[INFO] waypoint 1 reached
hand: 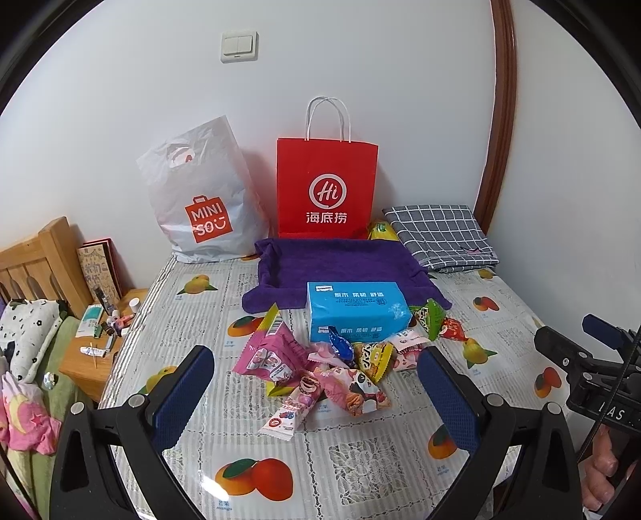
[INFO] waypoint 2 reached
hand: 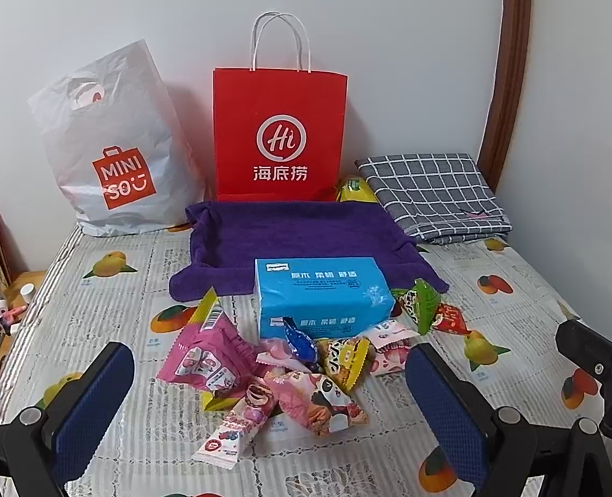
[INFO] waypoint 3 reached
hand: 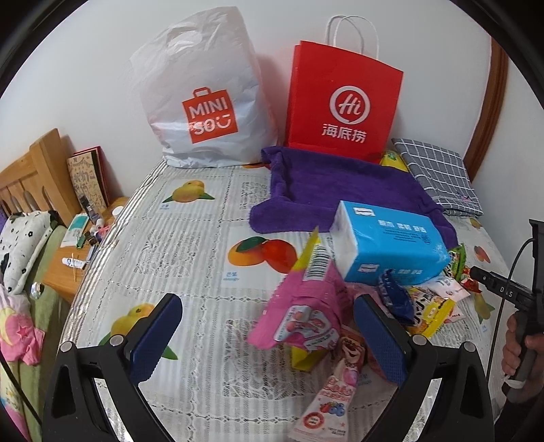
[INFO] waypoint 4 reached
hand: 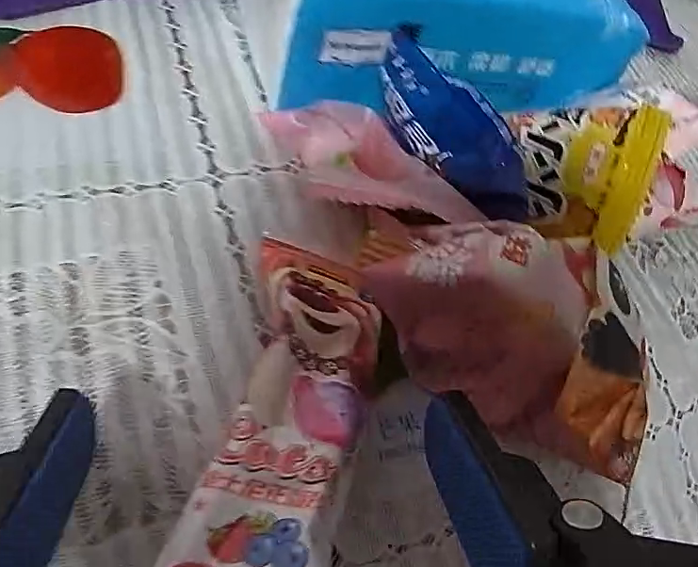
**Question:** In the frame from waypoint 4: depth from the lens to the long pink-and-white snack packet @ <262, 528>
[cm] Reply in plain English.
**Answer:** In camera coordinates, the long pink-and-white snack packet @ <262, 528> has a depth of 9.4 centimeters.

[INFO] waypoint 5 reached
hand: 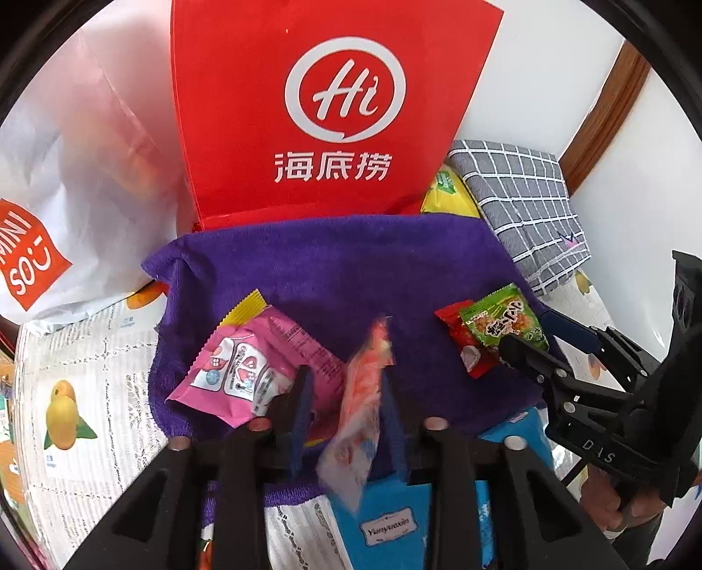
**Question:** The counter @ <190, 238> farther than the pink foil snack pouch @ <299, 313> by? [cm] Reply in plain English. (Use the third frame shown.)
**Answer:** Relative to the camera, the counter @ <190, 238> is deeper than the pink foil snack pouch @ <299, 313> by 12.7 centimeters.

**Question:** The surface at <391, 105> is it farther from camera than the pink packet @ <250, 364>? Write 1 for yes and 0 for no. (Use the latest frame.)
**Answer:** 1

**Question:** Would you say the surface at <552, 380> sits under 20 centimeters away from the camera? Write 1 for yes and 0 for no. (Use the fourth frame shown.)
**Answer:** 1

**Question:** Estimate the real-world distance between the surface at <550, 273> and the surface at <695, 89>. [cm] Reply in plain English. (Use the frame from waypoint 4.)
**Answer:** Measured in 3D, the distance from the surface at <550, 273> to the surface at <695, 89> is 28.6 centimeters.

